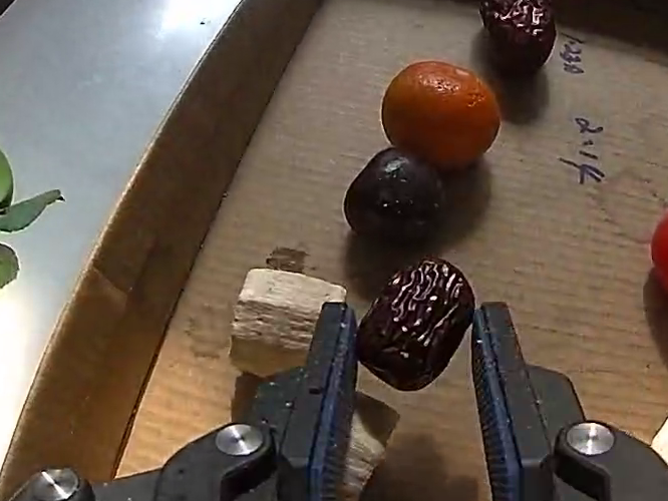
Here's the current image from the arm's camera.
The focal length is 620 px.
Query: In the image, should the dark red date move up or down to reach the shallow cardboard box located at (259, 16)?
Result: Up.
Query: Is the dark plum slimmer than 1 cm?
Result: No.
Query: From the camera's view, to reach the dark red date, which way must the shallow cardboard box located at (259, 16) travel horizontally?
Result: Right.
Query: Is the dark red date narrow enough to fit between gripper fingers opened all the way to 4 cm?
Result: Yes.
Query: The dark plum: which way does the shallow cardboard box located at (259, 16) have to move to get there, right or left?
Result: Right.
